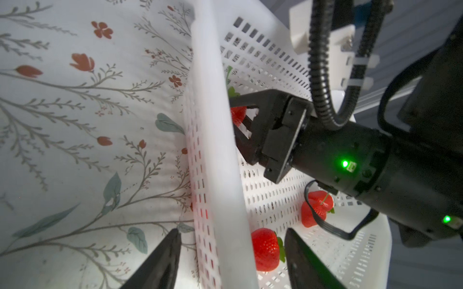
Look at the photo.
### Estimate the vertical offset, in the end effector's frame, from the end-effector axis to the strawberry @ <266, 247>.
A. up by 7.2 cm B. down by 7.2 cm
B. down by 7.2 cm

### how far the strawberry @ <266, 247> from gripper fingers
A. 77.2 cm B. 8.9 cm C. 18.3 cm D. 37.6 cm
B. 8.9 cm

